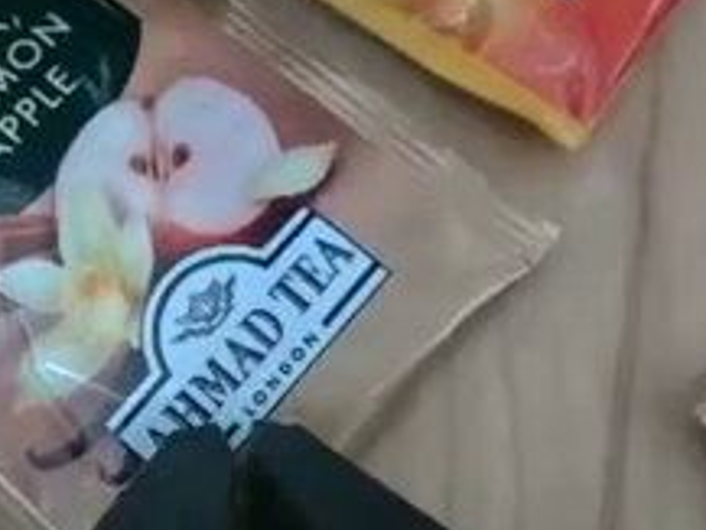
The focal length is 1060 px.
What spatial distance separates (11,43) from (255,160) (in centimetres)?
3.0

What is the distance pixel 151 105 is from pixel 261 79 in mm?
12

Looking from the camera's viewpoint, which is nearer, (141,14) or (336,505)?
(336,505)

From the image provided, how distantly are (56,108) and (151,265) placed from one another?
0.021 m

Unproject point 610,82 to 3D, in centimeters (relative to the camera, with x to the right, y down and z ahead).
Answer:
(2.5, -1.9, 11.5)

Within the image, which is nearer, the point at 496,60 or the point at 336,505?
the point at 336,505

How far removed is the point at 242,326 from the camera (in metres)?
0.106

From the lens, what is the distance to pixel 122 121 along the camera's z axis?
0.111 m

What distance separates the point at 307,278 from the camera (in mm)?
108

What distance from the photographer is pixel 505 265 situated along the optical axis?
109mm

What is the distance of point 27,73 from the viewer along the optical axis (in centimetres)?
11.1

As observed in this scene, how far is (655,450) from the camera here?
10.0cm

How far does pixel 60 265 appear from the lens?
0.106 meters

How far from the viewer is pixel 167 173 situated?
110 mm

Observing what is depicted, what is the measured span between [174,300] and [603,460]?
1.68 inches

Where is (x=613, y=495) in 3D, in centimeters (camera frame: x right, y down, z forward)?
(2.2, 2.0, 9.9)

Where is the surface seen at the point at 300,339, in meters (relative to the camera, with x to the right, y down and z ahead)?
(-0.006, 0.007, 0.106)

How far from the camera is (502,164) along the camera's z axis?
4.49 inches
